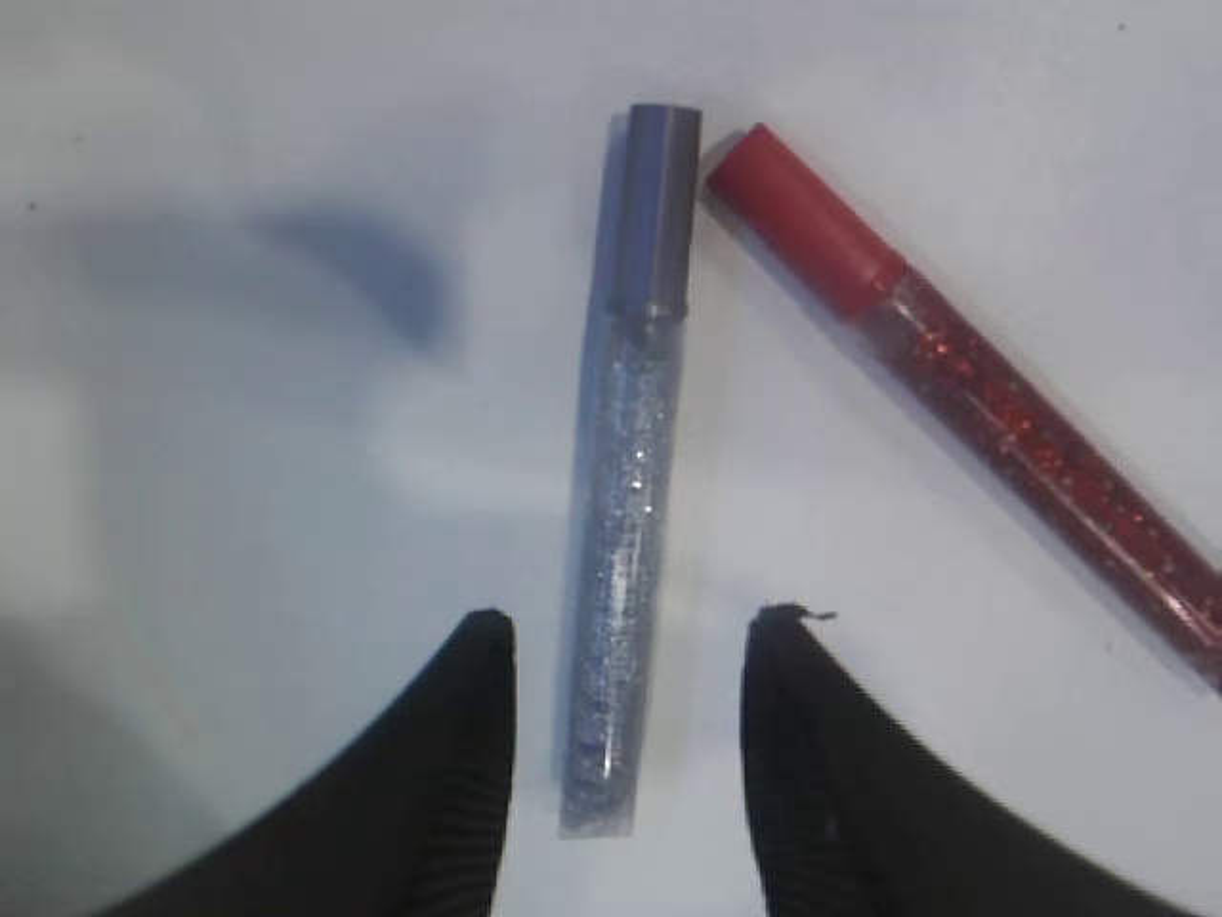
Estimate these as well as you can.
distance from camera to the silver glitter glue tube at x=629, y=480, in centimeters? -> 16 cm
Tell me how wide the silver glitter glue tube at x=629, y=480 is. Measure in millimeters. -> 17 mm
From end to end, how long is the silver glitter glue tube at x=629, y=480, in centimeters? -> 14 cm
